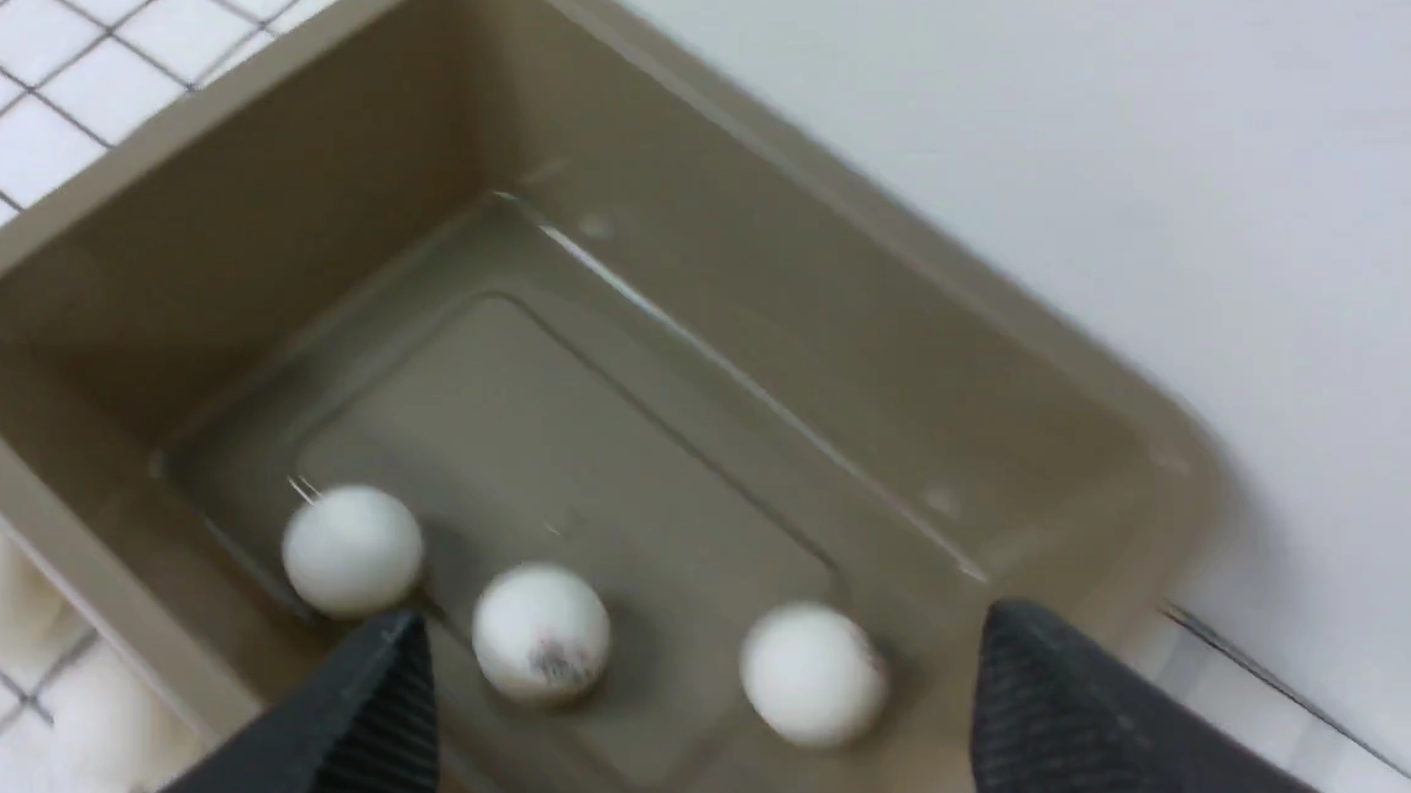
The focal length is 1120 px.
Prompt: Hey, how wide's the ball at (813, 668)? Reply in plain English.
Response: 41 mm wide.

Prompt: Estimate the camera's range to the ball at (813, 668). Reply in plain English.
Response: Depth: 296 mm.

